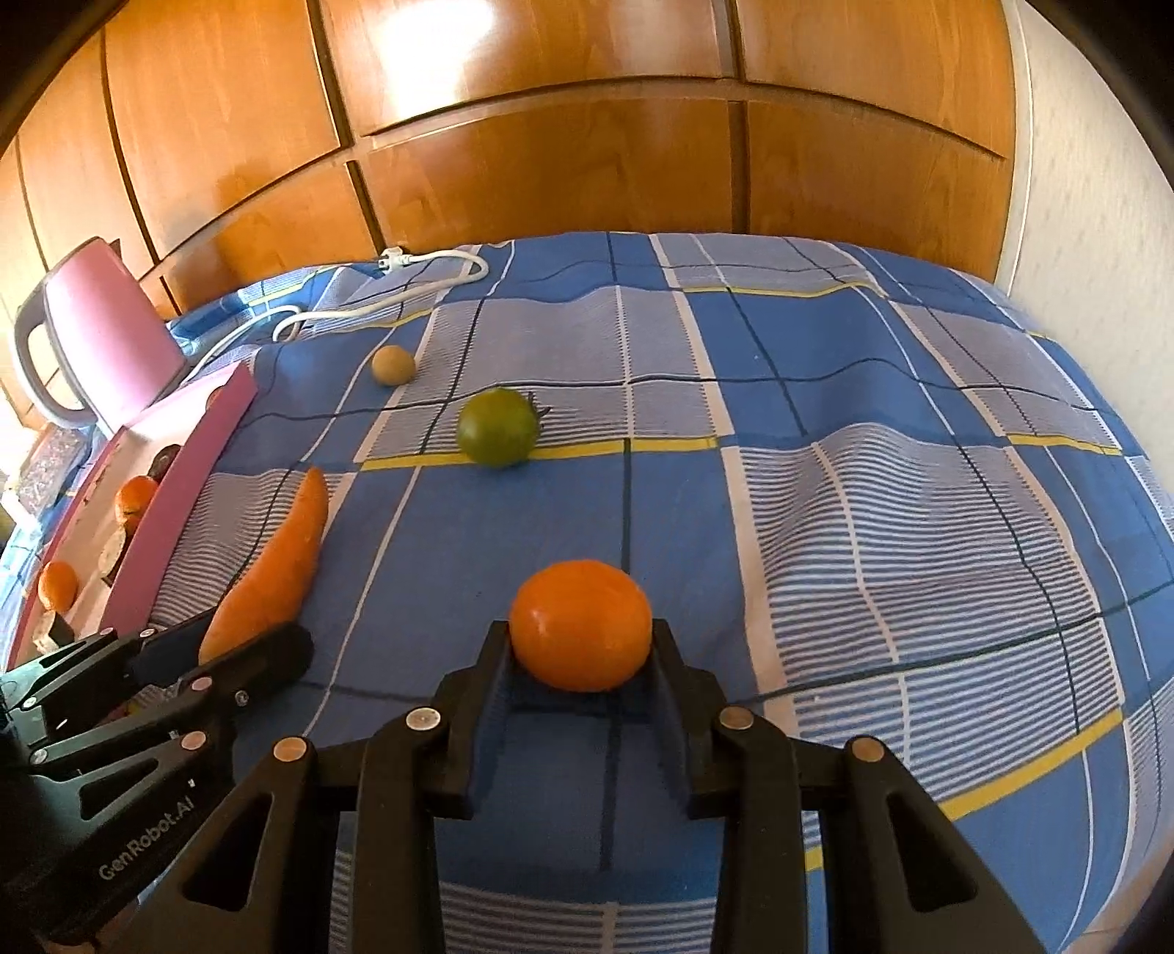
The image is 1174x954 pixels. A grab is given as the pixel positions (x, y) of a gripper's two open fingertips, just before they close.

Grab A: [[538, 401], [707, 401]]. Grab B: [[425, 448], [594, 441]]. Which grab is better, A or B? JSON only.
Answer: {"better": "B", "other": "misses"}

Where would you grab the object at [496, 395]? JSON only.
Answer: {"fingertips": [[438, 467], [567, 422]]}

